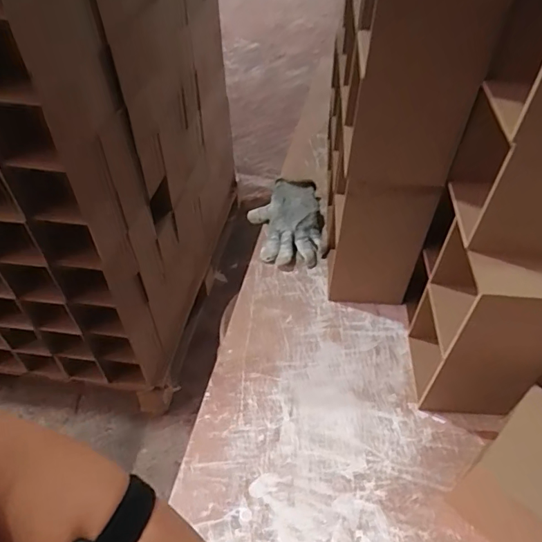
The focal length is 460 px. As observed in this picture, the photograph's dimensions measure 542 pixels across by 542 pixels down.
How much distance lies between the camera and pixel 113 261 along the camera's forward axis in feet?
3.252

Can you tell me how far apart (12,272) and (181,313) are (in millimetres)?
471

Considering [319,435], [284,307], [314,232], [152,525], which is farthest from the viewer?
[314,232]

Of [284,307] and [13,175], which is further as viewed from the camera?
[13,175]

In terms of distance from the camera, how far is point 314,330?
632 mm

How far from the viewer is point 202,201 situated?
1.408m

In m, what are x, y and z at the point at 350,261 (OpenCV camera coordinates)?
(0.107, -0.012, 0.605)

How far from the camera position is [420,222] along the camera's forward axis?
1.793 feet

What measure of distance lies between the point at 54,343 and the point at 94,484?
0.982 meters

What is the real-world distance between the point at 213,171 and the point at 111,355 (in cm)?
64.5

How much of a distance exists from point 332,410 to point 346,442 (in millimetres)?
42

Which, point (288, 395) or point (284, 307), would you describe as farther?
point (284, 307)

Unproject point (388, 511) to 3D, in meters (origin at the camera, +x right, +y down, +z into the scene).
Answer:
(0.122, 0.252, 0.468)

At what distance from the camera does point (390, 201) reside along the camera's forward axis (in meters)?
0.523

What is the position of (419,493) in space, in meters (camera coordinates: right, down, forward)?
(0.160, 0.239, 0.481)

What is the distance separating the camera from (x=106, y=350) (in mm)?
1127

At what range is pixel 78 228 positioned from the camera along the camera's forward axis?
2.766 feet

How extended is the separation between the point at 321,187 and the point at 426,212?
1.170 ft

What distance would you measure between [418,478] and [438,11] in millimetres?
456

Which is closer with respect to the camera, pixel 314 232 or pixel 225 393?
pixel 225 393

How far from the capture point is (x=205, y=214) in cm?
145.4

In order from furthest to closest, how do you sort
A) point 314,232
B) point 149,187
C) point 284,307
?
point 149,187 > point 314,232 > point 284,307

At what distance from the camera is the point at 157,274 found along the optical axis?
3.815ft
